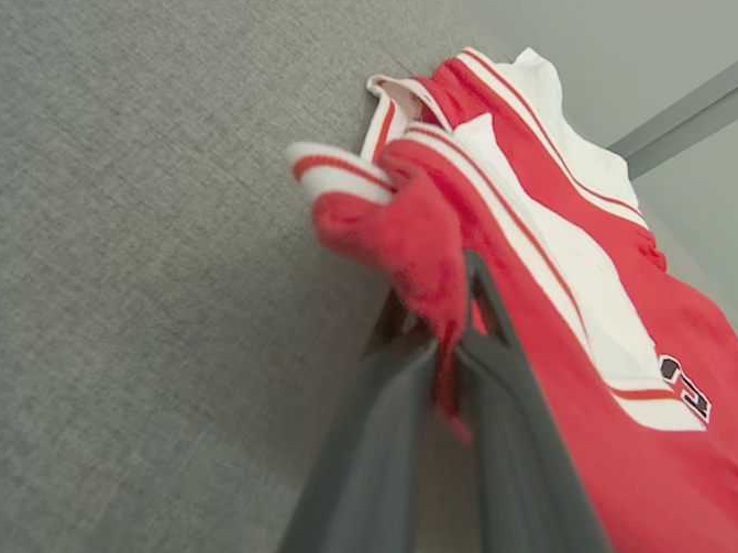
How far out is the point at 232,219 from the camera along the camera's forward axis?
0.145 metres

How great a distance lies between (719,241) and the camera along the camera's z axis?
0.710 metres

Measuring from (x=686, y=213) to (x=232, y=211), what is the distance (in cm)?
73.5

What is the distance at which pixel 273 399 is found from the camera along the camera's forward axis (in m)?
0.132

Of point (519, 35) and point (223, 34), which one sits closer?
point (223, 34)

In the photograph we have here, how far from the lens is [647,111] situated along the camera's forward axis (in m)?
0.622

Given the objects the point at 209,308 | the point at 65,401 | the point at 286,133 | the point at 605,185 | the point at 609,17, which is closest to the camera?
the point at 65,401

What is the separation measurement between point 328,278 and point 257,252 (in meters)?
0.022

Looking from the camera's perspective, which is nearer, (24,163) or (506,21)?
(24,163)

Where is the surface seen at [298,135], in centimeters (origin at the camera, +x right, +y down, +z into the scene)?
(-2.2, -4.5, 17.1)

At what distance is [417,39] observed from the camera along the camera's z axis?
0.251 metres

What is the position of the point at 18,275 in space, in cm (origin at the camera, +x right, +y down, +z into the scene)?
(-6.8, -0.1, 11.2)

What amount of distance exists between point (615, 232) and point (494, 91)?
0.315ft

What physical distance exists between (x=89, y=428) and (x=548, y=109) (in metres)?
0.246

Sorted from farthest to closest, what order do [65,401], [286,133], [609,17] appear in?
[609,17] → [286,133] → [65,401]

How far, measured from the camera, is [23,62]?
5.06 inches

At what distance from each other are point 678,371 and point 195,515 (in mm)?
222

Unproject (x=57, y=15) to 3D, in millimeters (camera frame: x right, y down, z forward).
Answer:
(-79, -67, 139)

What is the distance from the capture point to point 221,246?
13.9cm

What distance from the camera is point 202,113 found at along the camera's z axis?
15.3 cm

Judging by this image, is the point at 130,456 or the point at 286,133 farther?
the point at 286,133

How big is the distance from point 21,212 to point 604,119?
673mm

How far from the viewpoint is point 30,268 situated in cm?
11.3
